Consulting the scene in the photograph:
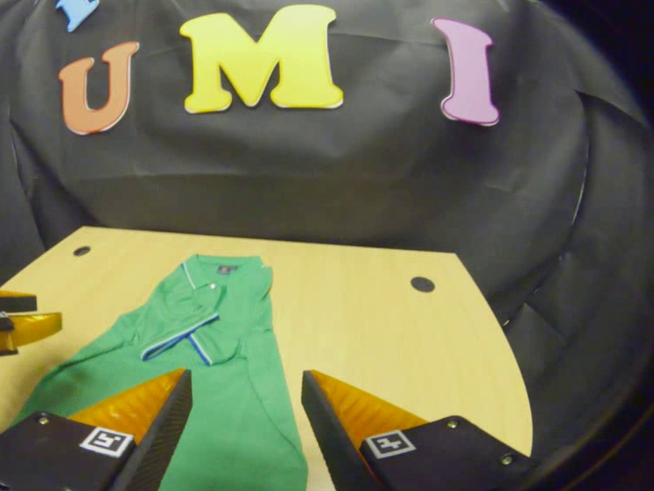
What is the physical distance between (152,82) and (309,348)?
27.53 inches

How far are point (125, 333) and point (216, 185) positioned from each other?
1.364ft

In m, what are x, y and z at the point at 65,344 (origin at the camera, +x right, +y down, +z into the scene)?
(-0.371, 0.173, 0.253)

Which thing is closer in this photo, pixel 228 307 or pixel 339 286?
pixel 228 307

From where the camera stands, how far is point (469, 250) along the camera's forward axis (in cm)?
65.4

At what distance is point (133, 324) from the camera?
0.32 meters

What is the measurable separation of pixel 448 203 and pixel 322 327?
1.399 feet

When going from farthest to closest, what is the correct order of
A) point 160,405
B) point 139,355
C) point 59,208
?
1. point 59,208
2. point 139,355
3. point 160,405

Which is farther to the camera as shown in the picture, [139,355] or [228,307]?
[228,307]

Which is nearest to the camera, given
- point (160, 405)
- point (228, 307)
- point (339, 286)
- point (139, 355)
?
point (160, 405)

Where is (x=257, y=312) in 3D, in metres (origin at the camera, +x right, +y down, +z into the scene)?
(-0.099, 0.113, 0.395)

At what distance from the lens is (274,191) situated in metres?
0.60

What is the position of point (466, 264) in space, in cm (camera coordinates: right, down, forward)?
(37.3, 5.3, 67.6)

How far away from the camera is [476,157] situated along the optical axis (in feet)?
1.75

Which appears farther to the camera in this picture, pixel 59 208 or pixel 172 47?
pixel 59 208

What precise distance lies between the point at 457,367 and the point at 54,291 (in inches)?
28.41

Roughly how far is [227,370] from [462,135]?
2.110ft

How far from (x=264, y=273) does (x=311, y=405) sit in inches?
15.46

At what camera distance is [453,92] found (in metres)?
0.47

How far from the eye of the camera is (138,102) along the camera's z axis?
46.8cm

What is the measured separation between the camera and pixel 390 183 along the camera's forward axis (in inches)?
22.90

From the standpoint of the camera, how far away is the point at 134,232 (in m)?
0.62

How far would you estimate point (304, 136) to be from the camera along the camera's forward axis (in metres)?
0.54
